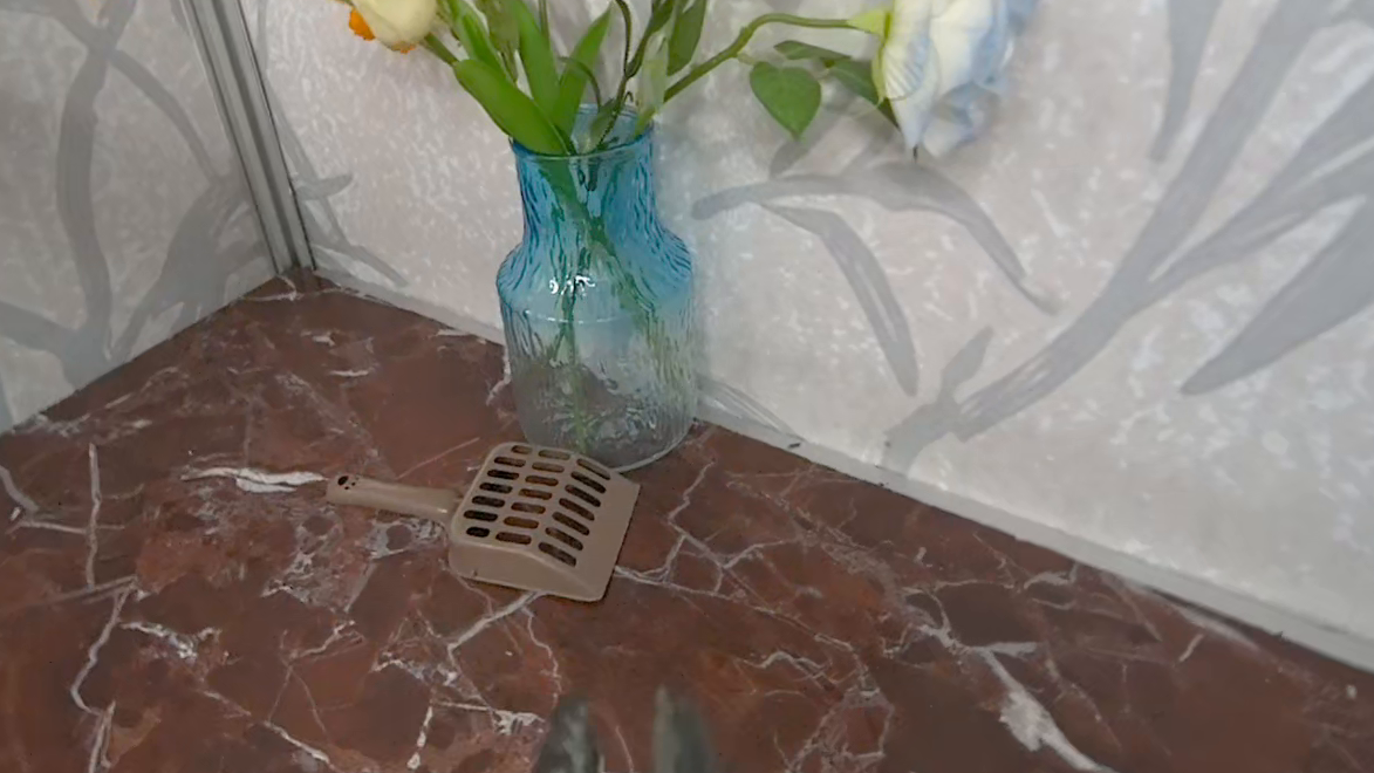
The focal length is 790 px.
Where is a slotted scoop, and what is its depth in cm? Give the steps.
Location: (539, 517)
Edge pixels: (466, 577), (489, 453)
Apparent size = sqrt((489 - 466)^2 + (577 - 453)^2) = 126 px
Physical size ≈ 7.1 cm
Depth = focal length * physical size / apparent size = 790 * 7.1 / 126 = 44.5 cm
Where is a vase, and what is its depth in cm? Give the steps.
Location: (593, 282)
Edge pixels: (579, 155), (619, 467)
Apparent size = sqrt((619 - 579)^2 + (467 - 155)^2) = 315 px
Physical size ≈ 18.7 cm
Depth = focal length * physical size / apparent size = 790 * 18.7 / 315 = 46.9 cm
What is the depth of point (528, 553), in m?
0.428
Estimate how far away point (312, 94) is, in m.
0.686
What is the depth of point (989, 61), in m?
0.313
